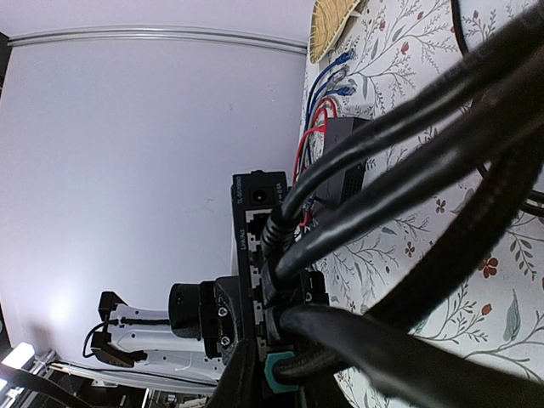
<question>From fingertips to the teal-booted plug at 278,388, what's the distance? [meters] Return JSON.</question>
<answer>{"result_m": 0.032}</answer>
